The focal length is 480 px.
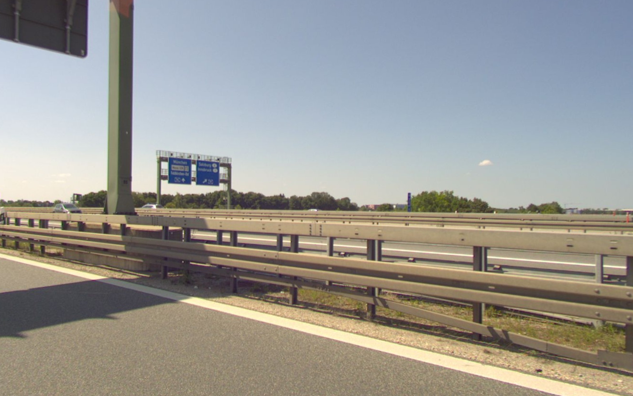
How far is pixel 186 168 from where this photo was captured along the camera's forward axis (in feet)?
254

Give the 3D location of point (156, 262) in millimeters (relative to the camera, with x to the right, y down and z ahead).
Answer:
(-3217, 1247, 9151)

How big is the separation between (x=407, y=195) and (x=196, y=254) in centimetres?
5591

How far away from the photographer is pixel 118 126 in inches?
450

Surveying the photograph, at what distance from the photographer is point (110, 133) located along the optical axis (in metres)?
11.6

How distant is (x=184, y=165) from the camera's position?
253ft

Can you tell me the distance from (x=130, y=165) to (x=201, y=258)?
17.4 ft

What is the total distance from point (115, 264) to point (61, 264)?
1835 millimetres

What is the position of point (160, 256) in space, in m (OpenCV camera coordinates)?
(-2.92, 1.05, 8.52)

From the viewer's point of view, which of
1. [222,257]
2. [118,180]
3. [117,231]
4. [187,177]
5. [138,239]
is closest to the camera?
[222,257]

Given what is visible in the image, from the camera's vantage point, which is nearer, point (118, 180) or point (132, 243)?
point (132, 243)

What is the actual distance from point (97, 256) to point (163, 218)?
135 inches

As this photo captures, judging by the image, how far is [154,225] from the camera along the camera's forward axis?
8948 millimetres

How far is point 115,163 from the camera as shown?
1147cm

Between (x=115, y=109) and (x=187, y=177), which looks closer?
(x=115, y=109)

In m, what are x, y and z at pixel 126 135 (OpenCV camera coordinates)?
(-4.89, -1.56, 11.63)

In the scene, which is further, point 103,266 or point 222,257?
point 103,266

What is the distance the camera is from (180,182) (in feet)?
251

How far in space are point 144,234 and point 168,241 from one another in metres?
2.09

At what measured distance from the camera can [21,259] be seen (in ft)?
38.2

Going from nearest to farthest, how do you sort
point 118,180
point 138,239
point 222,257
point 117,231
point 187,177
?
point 222,257 < point 138,239 < point 117,231 < point 118,180 < point 187,177

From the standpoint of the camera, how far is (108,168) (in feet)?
38.3

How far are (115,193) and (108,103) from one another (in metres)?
2.31
